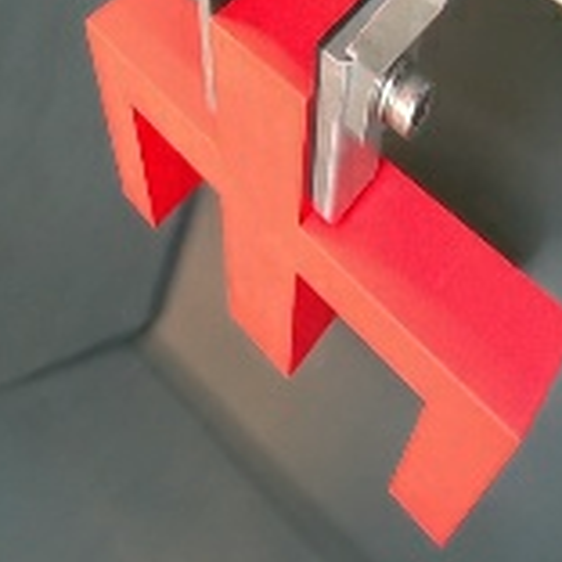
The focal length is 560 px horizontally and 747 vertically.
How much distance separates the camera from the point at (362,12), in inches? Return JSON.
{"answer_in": 4.4}
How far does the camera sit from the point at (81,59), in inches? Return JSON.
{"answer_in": 17.8}
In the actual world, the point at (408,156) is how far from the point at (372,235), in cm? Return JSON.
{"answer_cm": 28.8}
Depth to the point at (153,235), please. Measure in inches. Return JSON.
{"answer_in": 20.1}
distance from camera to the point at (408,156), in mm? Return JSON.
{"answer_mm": 416}
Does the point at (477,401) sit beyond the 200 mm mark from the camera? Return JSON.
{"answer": false}
